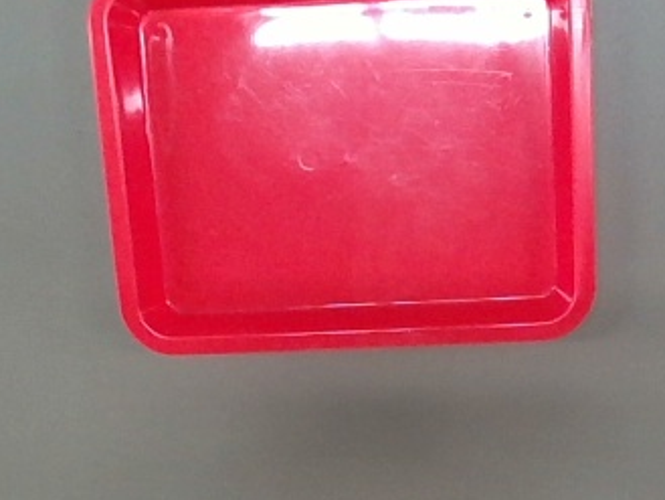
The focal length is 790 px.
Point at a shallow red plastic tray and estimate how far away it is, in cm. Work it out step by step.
Position in the image: (346, 138)
Endpoints: (106, 160), (591, 139)
Apparent size = √((591 - 106)² + (160 - 139)²) = 485 px
Actual size ≈ 32.7 cm
Distance from the camera = focal length × actual size / apparent size = 790 × 32.7 / 485 = 53.3 cm
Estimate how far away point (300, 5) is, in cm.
53.6
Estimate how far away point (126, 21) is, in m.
0.53
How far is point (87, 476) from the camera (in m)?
0.60
